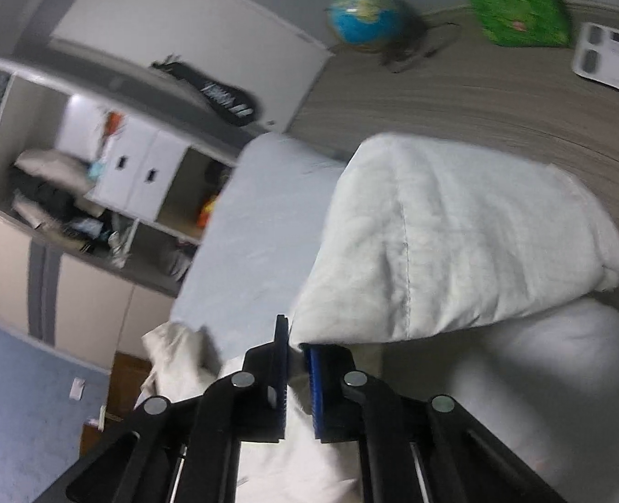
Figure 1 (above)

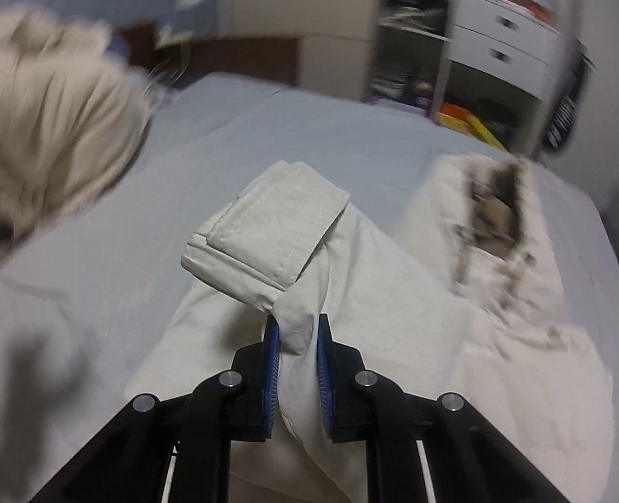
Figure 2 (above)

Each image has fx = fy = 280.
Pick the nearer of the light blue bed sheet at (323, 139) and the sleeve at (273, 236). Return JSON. {"estimate": "sleeve"}
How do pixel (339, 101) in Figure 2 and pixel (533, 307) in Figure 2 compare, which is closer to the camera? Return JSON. {"estimate": "pixel (533, 307) in Figure 2"}
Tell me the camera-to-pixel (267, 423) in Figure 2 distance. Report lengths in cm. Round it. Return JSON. {"estimate_cm": 6}
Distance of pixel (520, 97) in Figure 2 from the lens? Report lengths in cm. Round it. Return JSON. {"estimate_cm": 120}
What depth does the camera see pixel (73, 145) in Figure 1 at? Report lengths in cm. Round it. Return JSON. {"estimate_cm": 136}
